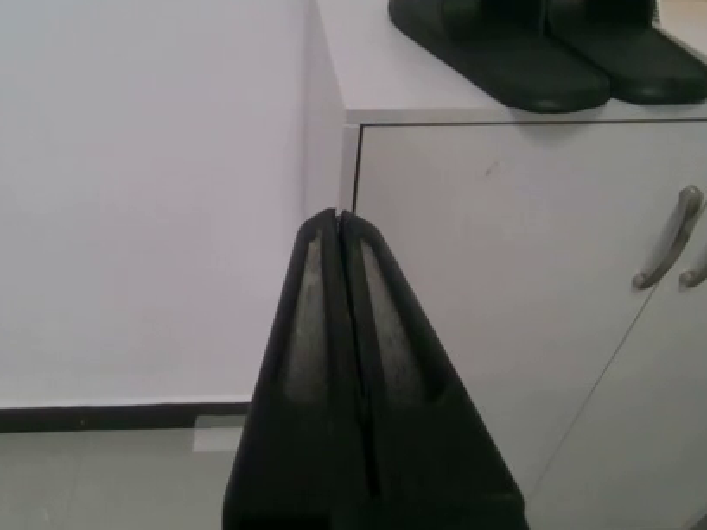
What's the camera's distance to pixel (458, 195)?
35.1 centimetres
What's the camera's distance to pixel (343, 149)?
31.2 centimetres
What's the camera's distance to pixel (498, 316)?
43.7 centimetres
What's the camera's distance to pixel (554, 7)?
40.9 centimetres
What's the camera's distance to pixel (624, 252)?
41.4 centimetres
